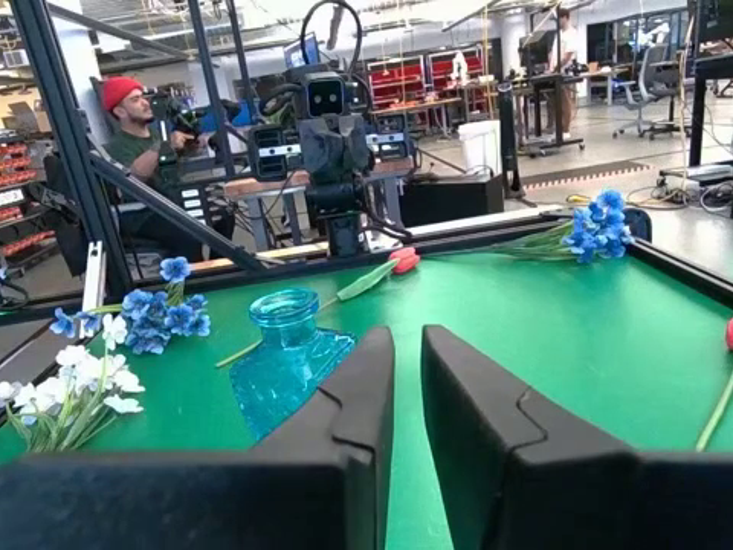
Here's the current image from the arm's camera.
Give the depth of the point at (674,384) relative to the camera. (Unit: mm) -> 377 millimetres
Give the depth of the point at (411,317) relative to the camera. (Unit: mm) -> 562 millimetres
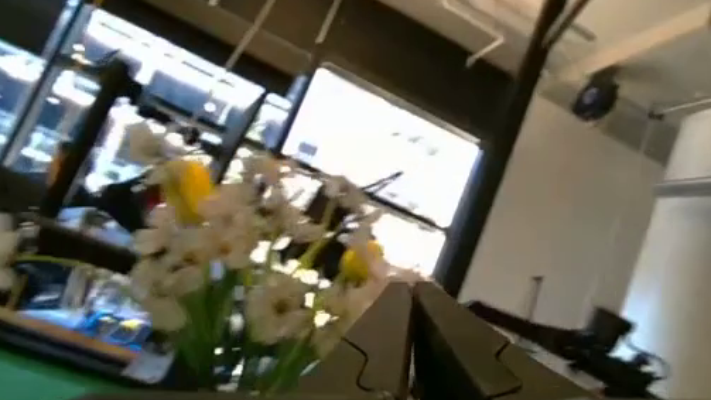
Give the depth of the point at (279,57) relative to the camera. (Unit: mm) -> 3448 millimetres
Give the depth of the point at (102,37) relative to the camera. (Unit: mm) -> 3171 millimetres
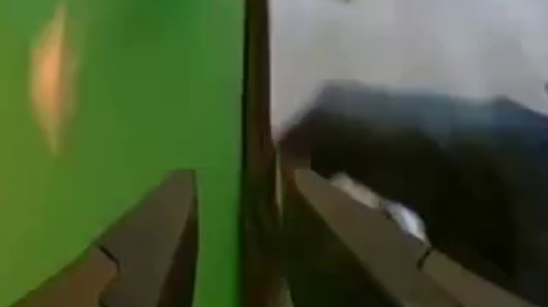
Give the depth of the point at (66,193) relative to the camera. (Unit: mm) -> 396 millimetres
Give the depth of the point at (426,21) relative to the camera. (Unit: mm) -> 1970 millimetres
